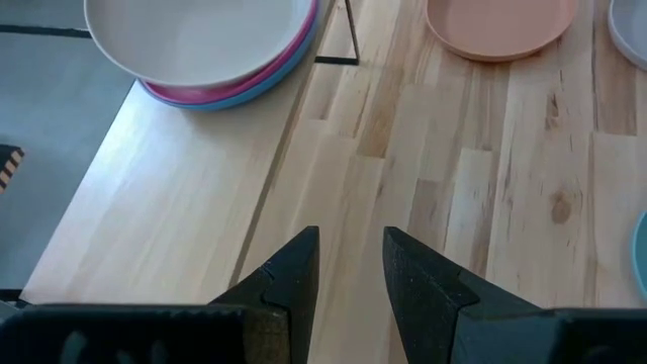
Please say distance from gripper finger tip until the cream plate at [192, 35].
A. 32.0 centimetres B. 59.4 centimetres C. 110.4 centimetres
A
